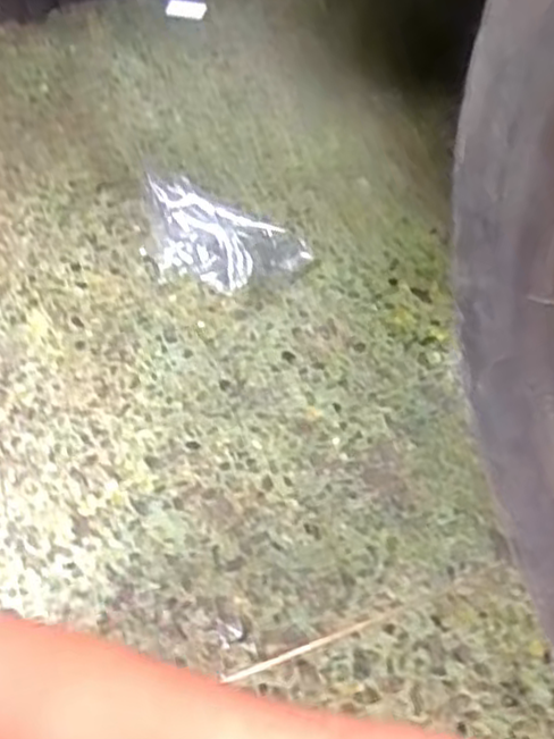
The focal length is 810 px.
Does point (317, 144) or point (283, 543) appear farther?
point (317, 144)

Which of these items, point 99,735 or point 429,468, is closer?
point 99,735

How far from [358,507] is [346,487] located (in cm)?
2.4

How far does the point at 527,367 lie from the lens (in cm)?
51.6

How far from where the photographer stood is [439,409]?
35.18 inches

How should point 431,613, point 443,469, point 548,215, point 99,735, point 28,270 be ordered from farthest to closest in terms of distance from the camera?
point 28,270, point 443,469, point 431,613, point 548,215, point 99,735

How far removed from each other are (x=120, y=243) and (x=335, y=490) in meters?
0.42

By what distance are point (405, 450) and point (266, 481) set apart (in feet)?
0.50

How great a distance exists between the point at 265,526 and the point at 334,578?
0.08 m

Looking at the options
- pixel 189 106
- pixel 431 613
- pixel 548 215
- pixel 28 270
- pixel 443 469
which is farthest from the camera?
pixel 189 106

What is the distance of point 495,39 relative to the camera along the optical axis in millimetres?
432

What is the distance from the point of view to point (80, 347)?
90.5 cm

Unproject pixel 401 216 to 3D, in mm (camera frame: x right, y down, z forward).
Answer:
(164, -203, 1071)

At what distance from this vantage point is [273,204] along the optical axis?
3.493 ft

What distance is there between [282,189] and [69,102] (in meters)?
0.34

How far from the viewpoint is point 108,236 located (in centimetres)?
100.5

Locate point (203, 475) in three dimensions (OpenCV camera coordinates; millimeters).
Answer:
(-75, 107, 831)

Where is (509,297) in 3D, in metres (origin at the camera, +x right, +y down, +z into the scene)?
(0.143, -0.044, 0.502)

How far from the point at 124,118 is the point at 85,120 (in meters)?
0.06

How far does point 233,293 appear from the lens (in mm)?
956

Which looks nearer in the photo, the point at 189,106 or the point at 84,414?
the point at 84,414

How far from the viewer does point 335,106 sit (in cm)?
118.5

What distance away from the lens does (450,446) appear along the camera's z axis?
867 mm
